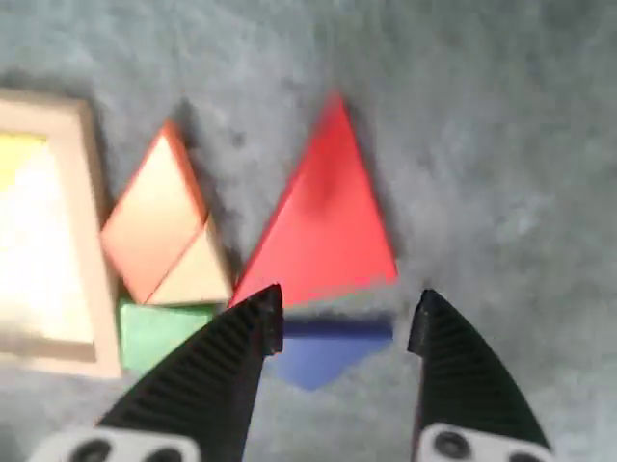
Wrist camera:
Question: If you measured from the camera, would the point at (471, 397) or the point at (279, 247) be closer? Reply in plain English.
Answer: Between the point at (279, 247) and the point at (471, 397), the nearer to the camera turns out to be the point at (471, 397).

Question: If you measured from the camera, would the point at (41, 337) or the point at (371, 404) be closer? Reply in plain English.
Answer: Between the point at (371, 404) and the point at (41, 337), the nearer to the camera turns out to be the point at (41, 337).

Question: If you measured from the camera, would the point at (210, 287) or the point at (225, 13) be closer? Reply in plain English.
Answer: Between the point at (225, 13) and the point at (210, 287), the nearer to the camera turns out to be the point at (225, 13).

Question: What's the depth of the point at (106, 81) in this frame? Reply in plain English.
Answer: The camera is separated from the point at (106, 81) by 12.0 cm.

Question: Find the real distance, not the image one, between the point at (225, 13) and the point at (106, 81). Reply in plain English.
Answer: The point at (225, 13) and the point at (106, 81) are 3.8 cm apart.

